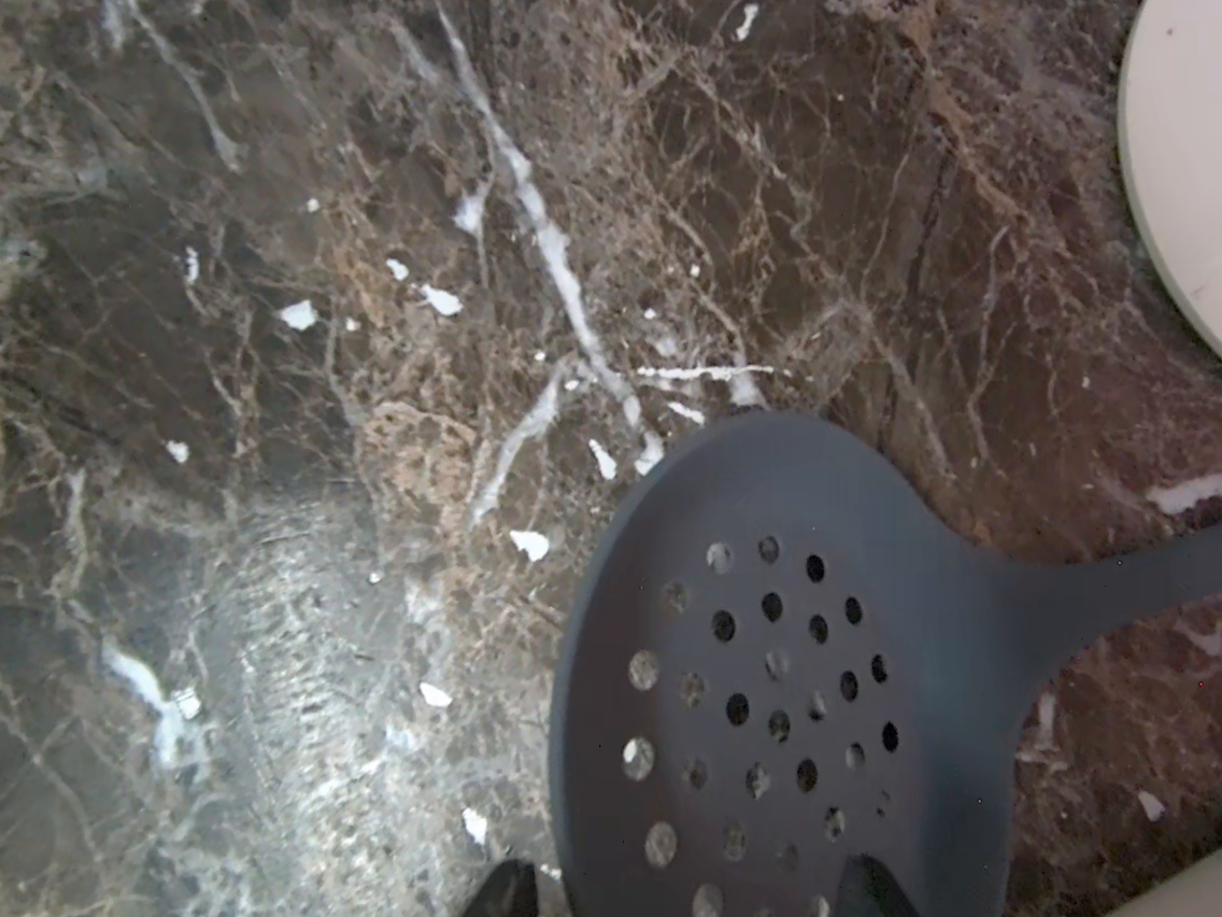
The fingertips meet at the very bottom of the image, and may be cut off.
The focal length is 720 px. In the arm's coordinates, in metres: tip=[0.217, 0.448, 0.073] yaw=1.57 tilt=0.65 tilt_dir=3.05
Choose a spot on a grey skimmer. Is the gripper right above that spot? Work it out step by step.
Grey skimmer: at (757, 710)
Spot straight below the gripper: (679, 866)
Error right in the picture: about 0.013 m
Error up in the picture: about 0.020 m
Picture right, in the arm's axes = (cos(yaw), sin(yaw)) = (cos(1.57), sin(1.57)) = (0.001, 1.000)
Picture up, in the arm's axes = (-sin(yaw), cos(yaw)) = (-1.000, 0.001)
Move = error right * picture right + error up * picture up = 0.013 * (0.001, 1.000) + 0.020 * (-1.000, 0.001) = (-0.020, 0.013) m
New position = tip + move = (0.217, 0.448) + (-0.020, 0.013) = (0.197, 0.461) m
Length of the move = sqrt((-0.020)^2 + 0.013^2) = 0.024 m
Lined up (within 0.02 m)? 0.024 >= 0.02, so no
